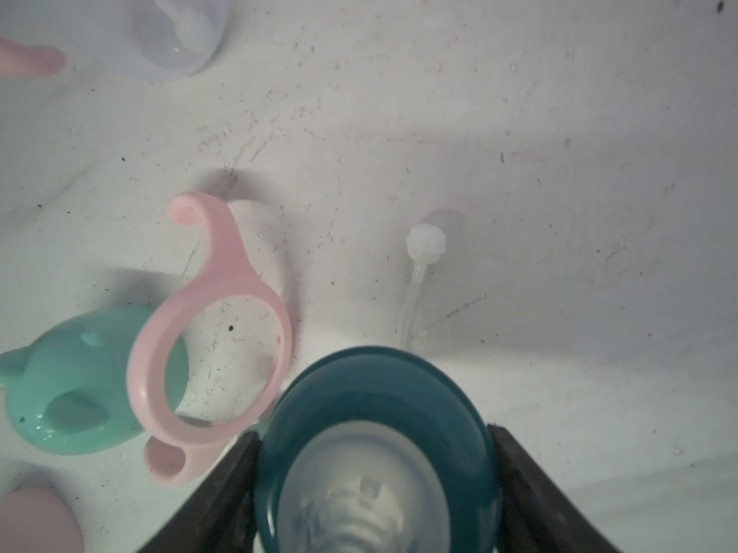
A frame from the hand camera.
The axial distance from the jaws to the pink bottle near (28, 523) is 3 centimeters.
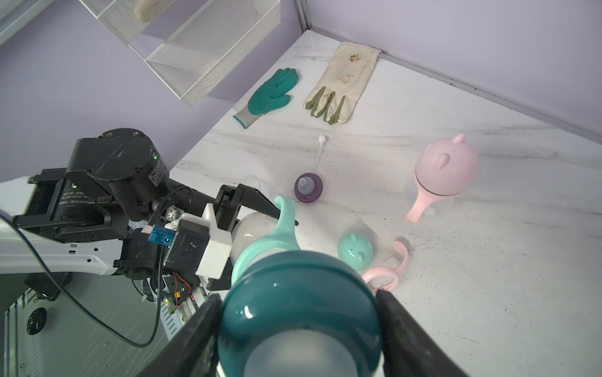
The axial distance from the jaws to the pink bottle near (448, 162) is 18 centimeters.
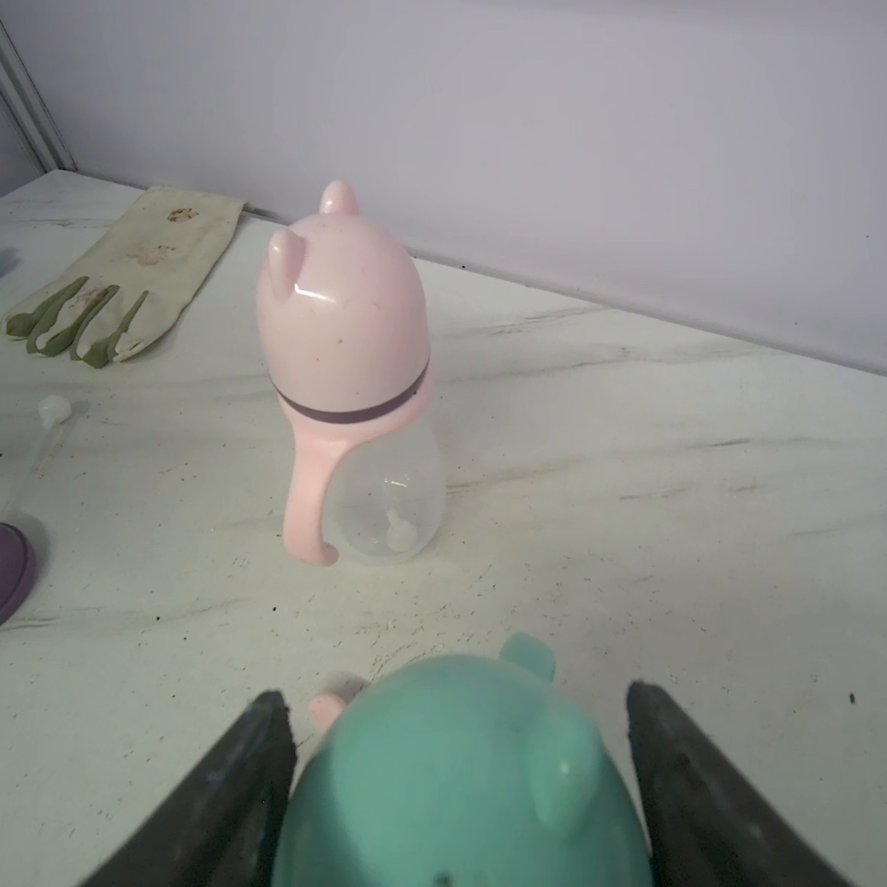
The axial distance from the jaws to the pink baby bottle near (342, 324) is 10 centimeters.
